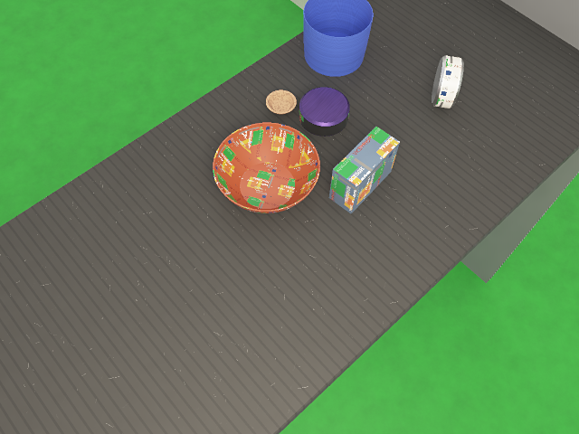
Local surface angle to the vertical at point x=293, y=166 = 39°
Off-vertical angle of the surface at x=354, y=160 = 90°
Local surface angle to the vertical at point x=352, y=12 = 2°
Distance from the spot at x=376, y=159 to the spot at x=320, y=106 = 16.8 centimeters
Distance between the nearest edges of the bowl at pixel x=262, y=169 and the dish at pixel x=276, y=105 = 7.2 centimeters
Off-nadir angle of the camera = 29°
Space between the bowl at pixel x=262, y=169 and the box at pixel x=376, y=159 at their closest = 1.9 centimeters
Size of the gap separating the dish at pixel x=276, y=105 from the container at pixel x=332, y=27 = 7.7 centimeters
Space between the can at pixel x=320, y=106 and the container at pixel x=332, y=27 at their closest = 5.3 centimeters
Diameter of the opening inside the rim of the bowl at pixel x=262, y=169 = 15.8 centimeters
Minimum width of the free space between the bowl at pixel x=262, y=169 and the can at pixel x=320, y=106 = 5.3 centimeters
